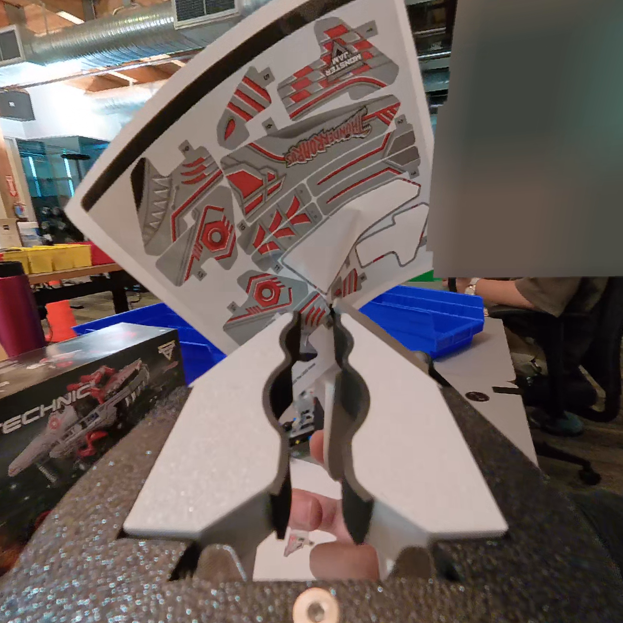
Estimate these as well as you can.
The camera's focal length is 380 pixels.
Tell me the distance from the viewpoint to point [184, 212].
~5 inches
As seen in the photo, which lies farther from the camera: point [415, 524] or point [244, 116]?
point [244, 116]
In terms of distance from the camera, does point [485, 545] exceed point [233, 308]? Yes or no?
no
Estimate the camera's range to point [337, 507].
~8 inches
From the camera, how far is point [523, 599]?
~2 inches
